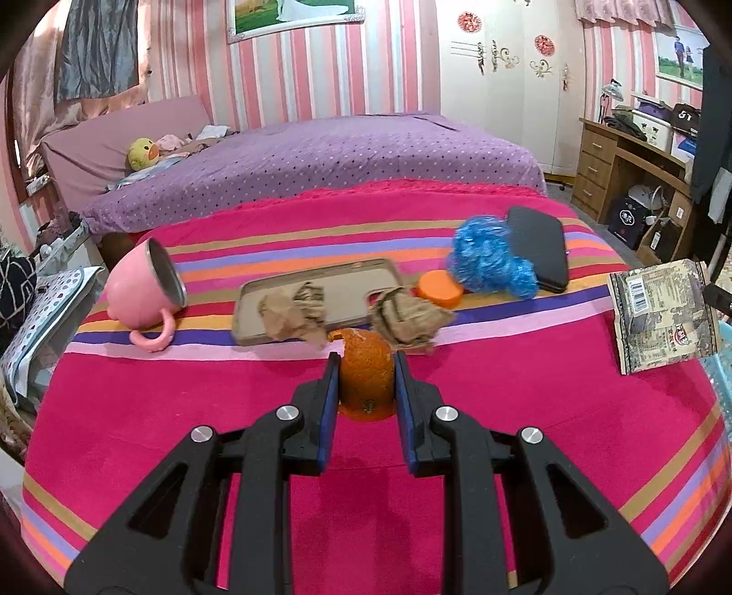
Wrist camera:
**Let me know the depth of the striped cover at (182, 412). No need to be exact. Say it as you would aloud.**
Fifteen centimetres.

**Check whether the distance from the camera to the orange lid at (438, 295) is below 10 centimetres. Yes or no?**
No.

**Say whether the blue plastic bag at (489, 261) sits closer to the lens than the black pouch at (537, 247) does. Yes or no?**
Yes.

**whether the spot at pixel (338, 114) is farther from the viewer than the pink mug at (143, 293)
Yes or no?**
Yes.

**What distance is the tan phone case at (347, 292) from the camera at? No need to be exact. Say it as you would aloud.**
Twenty-four centimetres.

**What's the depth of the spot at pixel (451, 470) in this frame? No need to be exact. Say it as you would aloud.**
Six centimetres.

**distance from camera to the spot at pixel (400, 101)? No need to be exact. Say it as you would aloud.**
Two hundred twenty-nine centimetres.

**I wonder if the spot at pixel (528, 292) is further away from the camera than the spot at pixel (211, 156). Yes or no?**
No.

